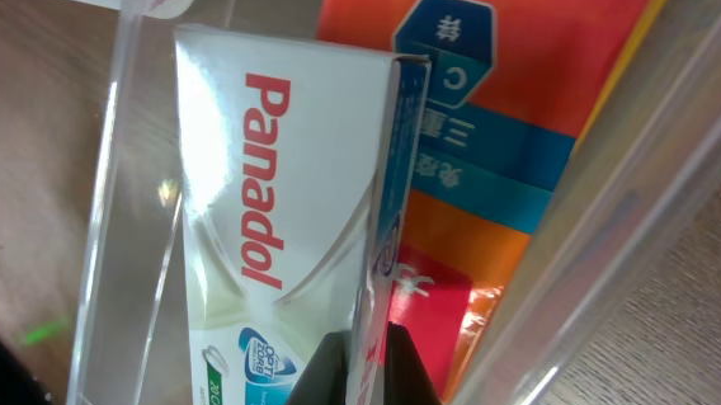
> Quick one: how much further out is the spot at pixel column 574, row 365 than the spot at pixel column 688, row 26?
1.5 inches.
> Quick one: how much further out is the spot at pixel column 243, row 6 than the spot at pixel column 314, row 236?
4.8 inches.
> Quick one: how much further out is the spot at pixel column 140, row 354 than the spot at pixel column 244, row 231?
8.6 inches.
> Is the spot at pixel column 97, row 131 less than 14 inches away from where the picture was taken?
yes
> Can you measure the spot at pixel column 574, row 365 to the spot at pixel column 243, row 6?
Just about 8.9 inches.
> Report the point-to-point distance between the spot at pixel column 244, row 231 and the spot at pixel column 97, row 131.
Straight line: 9.7 inches.
